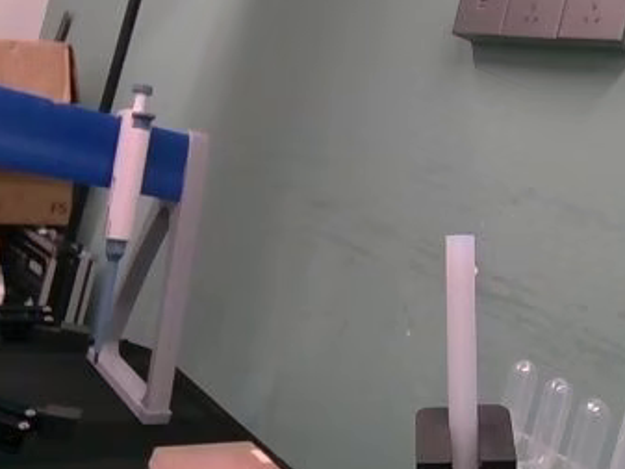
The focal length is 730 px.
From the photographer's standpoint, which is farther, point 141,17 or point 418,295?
point 141,17

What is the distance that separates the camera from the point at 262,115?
135.5cm

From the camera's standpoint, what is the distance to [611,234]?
754mm

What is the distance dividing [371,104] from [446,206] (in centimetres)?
23.7

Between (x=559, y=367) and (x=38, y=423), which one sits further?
(x=559, y=367)

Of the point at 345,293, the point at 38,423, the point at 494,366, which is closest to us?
the point at 38,423

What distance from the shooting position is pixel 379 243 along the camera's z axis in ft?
3.454

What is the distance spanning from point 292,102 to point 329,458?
0.589 m

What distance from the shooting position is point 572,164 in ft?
2.638

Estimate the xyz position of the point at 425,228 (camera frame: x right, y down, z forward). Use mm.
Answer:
(154, -8, 982)

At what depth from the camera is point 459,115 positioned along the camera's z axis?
3.136 ft

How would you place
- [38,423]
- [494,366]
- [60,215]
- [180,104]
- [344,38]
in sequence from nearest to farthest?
[38,423]
[494,366]
[344,38]
[180,104]
[60,215]

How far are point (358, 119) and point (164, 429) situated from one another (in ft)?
1.902

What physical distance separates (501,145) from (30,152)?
531mm

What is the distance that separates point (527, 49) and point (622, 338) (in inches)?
14.73

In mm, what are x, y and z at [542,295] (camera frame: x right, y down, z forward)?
(263, 71, 818)

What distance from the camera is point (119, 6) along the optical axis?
6.782ft

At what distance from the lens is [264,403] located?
1.228m

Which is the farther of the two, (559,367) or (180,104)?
(180,104)

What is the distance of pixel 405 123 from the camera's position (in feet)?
3.415

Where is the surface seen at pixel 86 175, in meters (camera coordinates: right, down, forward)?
(-0.203, -0.056, 0.698)

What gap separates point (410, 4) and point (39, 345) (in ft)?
2.201

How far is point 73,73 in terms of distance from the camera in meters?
1.905
